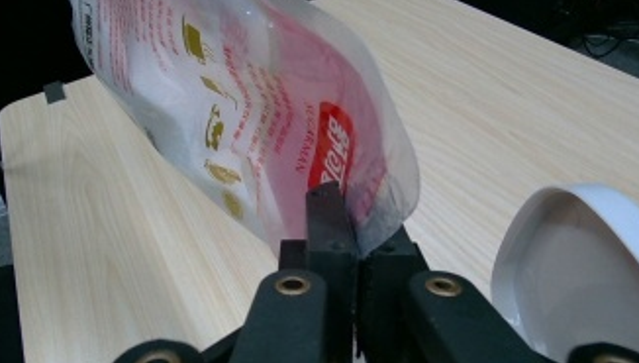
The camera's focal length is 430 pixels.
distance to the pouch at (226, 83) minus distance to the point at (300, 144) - 0.8 in.
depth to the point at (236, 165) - 6.5 in.
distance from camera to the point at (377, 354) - 3.2 in.
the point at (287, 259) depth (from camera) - 3.6 in.
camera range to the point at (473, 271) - 11.8 in.
